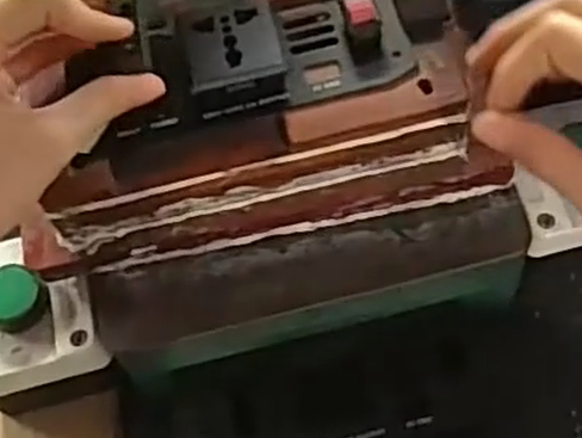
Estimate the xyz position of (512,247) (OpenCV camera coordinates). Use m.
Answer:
(0.098, 0.013, 0.377)

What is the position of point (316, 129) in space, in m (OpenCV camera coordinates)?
(0.011, -0.036, 0.353)

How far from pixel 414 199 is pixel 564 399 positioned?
0.12 m

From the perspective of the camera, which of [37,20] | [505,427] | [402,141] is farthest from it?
[505,427]

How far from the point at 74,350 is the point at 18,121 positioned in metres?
0.12

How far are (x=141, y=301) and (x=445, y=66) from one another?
0.17 m

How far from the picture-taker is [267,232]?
0.39m

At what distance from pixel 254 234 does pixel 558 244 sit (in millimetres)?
140

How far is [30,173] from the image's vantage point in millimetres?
325

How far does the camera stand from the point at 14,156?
32.0cm

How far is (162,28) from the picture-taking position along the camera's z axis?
38.1 cm

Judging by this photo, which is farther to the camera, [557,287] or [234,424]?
[557,287]

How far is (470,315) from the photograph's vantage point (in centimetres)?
41.9

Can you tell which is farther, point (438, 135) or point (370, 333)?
point (370, 333)

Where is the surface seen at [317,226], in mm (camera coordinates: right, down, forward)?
(12, 3, 387)

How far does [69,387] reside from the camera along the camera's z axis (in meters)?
0.43

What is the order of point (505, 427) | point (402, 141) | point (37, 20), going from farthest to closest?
point (505, 427) → point (402, 141) → point (37, 20)

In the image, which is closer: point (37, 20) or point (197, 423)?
point (37, 20)

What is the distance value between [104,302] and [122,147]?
73 mm

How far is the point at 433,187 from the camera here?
14.94 inches

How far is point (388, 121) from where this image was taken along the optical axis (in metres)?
0.35

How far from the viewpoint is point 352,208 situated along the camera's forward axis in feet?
1.25

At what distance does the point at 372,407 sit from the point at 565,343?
0.353 ft
